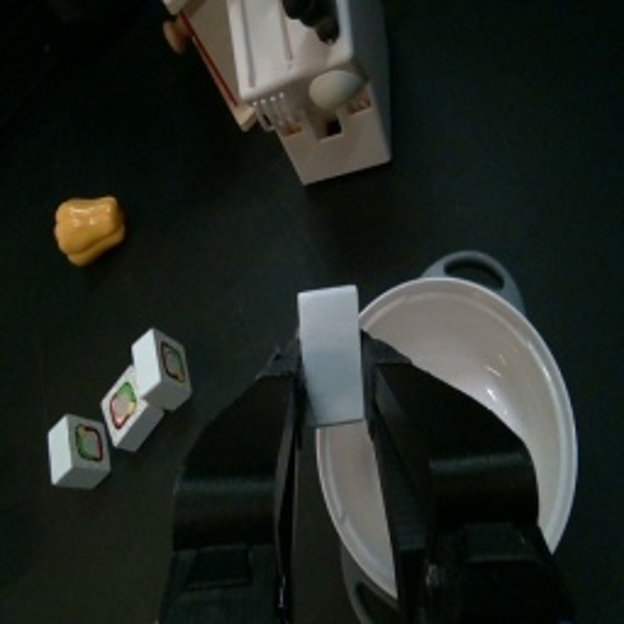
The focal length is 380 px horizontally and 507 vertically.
<question>Which object has the greater depth, the spot at (54, 320) or the spot at (383, 179)?</question>
<answer>the spot at (54, 320)</answer>
<question>The spot at (383, 179) from the spot at (54, 320), distance?</question>
<answer>35 centimetres</answer>
<question>How much distance separates the camera from the spot at (79, 223)?</question>
<answer>36 centimetres</answer>
<question>I need to know if the spot at (586, 366) is closer than 9 centimetres to the camera. Yes or no?</question>
<answer>no</answer>
<question>How much distance separates the camera from the spot at (208, 542)?</question>
<answer>6 centimetres</answer>
<question>Please report the distance between the lens and the spot at (120, 325).</question>
<answer>35 centimetres</answer>
